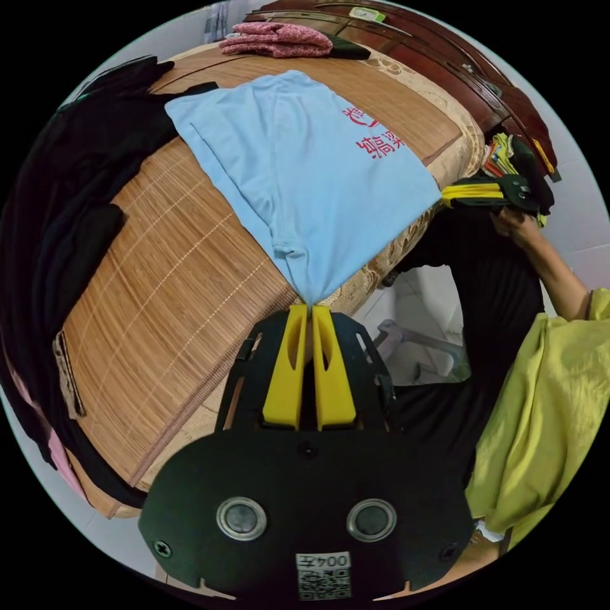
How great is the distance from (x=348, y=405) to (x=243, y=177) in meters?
0.234

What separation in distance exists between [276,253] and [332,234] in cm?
6.7

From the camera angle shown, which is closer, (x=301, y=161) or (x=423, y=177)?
(x=301, y=161)

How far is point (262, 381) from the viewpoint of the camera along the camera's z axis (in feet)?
0.241

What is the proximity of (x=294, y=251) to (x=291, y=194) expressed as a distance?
0.224 ft

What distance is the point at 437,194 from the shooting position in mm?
223

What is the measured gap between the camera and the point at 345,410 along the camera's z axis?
0.064m

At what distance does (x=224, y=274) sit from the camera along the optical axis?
0.172 m

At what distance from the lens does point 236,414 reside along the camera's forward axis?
0.060 m

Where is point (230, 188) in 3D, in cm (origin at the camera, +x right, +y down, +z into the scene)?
(-8.8, -14.0, 16.6)

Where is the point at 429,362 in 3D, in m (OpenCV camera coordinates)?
(0.649, 0.273, 0.796)

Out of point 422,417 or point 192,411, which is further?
point 422,417

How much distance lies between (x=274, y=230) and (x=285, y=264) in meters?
0.038

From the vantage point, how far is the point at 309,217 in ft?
0.593

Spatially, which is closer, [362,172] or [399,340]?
[362,172]

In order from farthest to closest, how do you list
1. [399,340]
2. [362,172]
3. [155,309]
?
1. [399,340]
2. [362,172]
3. [155,309]

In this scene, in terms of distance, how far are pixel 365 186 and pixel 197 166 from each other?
0.230 meters

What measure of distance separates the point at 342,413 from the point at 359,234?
18.7 centimetres

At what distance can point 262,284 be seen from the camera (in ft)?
0.589

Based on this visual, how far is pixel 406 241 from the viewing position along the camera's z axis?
0.249 m

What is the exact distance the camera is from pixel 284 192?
17.3 cm

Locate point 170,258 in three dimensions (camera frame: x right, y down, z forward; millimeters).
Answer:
(-152, -58, 160)

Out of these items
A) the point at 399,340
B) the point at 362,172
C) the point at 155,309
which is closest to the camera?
the point at 155,309
